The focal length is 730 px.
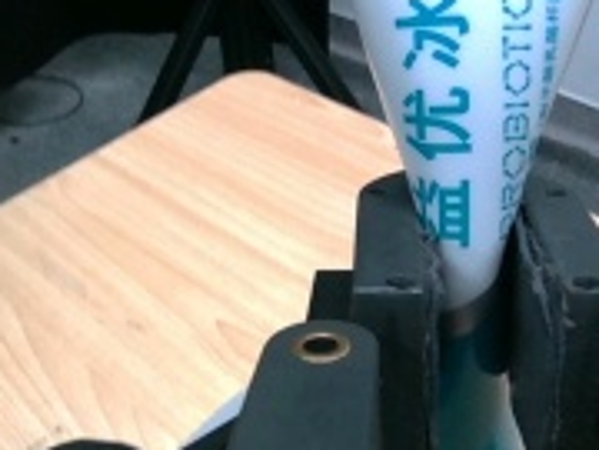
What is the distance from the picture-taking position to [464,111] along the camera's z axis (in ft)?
0.26

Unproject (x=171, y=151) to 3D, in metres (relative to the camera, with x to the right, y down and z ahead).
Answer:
(-0.078, -0.046, 0.465)

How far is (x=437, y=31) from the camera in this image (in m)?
0.07

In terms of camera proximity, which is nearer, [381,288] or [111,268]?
[381,288]

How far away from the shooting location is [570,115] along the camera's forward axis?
4.684 feet

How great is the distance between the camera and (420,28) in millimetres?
75

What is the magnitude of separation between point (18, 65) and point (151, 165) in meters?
1.17

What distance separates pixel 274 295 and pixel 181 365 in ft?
0.19

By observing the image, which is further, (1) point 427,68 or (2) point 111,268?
(2) point 111,268

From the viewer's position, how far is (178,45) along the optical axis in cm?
143.5

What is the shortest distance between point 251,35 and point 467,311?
1.44 meters

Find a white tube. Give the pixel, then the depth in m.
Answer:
(477,1), 0.072 m

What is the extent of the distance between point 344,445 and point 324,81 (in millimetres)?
1389

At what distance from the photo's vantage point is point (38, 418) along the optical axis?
0.33 m

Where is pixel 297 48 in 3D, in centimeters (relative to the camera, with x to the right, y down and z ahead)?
(0.0, -34.6, 141.4)

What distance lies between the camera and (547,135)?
1.44 meters

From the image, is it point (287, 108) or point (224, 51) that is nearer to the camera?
point (287, 108)

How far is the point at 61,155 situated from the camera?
1515 millimetres
